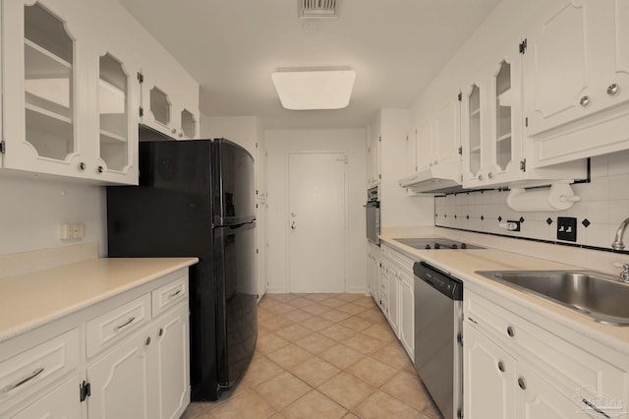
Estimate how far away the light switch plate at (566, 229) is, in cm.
148.6
